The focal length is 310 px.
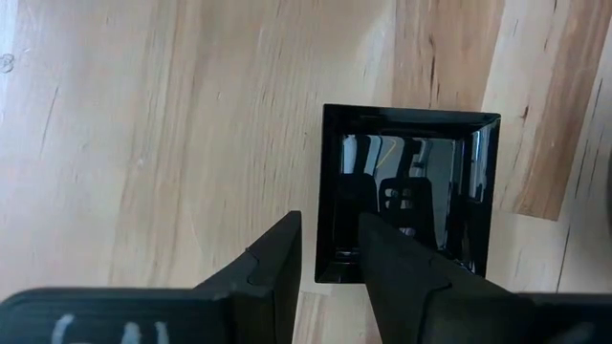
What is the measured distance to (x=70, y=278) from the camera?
0.121m

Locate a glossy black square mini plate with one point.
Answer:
[411,163]

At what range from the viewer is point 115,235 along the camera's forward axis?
121mm

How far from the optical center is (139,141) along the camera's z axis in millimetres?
119

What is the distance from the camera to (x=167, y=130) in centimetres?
11.9

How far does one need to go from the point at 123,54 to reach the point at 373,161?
0.103 m

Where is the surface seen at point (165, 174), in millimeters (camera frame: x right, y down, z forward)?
(-55, 0, 120)

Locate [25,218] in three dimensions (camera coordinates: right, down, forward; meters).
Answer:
(-0.110, 0.017, 0.118)

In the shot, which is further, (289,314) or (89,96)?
(89,96)

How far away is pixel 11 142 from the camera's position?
4.57 inches

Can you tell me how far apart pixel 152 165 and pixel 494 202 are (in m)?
0.140

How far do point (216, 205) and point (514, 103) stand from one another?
128mm

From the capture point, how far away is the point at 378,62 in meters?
0.122

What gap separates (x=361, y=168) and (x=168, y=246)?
82 millimetres

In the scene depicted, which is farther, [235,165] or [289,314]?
[235,165]

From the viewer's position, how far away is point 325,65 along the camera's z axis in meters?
0.120

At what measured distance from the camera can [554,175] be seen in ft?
0.425
